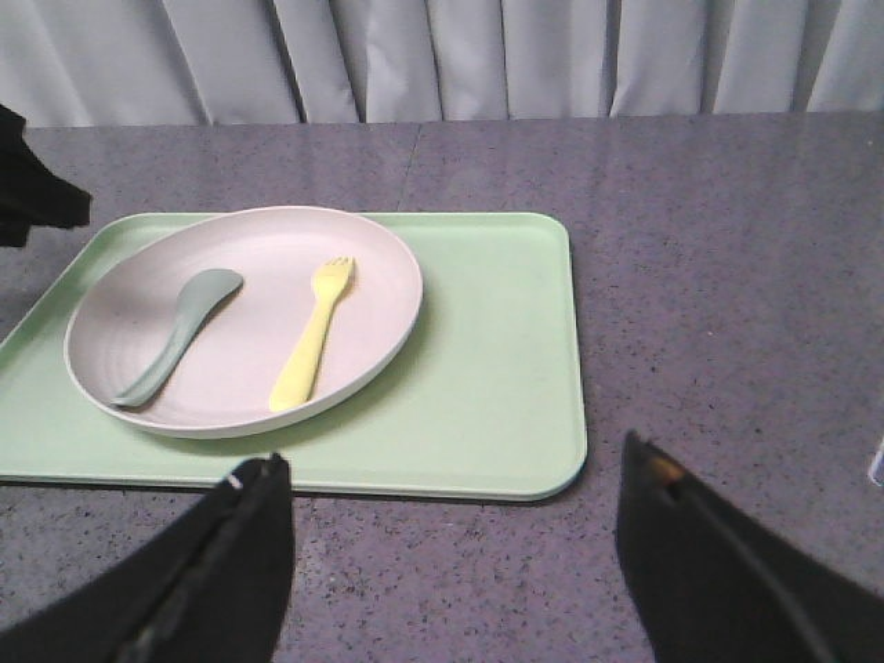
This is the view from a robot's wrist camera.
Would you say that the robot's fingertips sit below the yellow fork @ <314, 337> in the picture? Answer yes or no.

Yes.

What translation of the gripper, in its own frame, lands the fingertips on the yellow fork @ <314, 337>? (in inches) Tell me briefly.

Shift 3.4 inches left, 3.9 inches down and 12.4 inches forward.

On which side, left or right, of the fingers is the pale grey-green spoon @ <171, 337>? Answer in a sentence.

From the hand's current position, the pale grey-green spoon @ <171, 337> is to the left.

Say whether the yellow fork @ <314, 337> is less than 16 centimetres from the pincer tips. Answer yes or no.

No.

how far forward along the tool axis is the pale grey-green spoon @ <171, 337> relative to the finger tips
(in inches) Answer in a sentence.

In the pointing direction, the distance still to close between the jaws and the pale grey-green spoon @ <171, 337> is 12.3 inches.

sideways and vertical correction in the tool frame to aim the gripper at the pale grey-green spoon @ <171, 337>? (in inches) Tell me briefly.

The gripper should go 7.0 inches left and 3.9 inches down.

